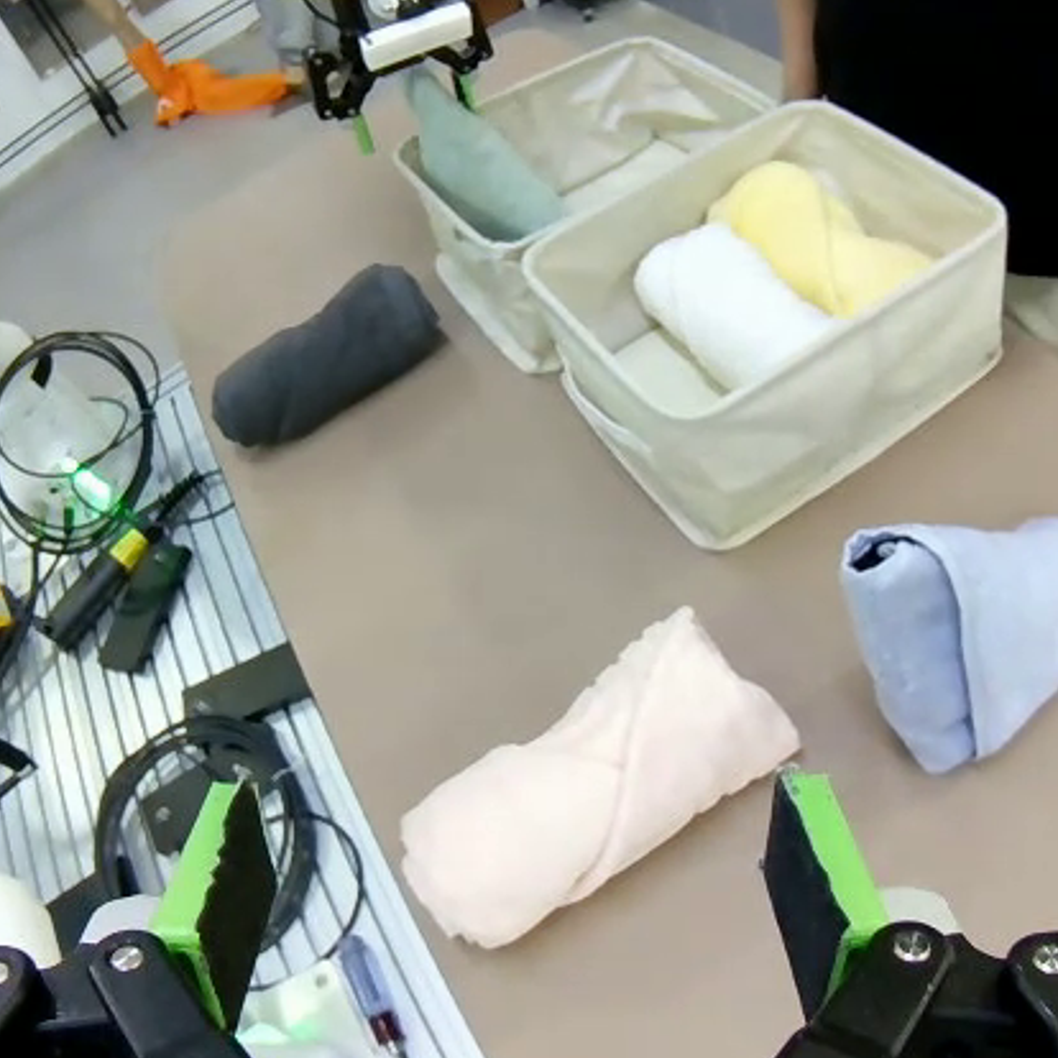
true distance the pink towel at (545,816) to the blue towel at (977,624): 23.6 centimeters
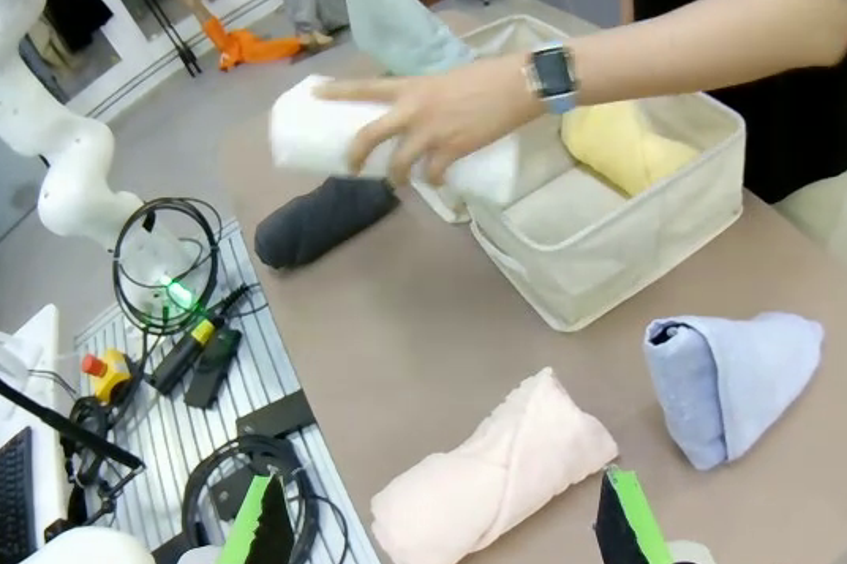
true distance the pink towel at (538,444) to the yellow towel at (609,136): 38.3 centimeters
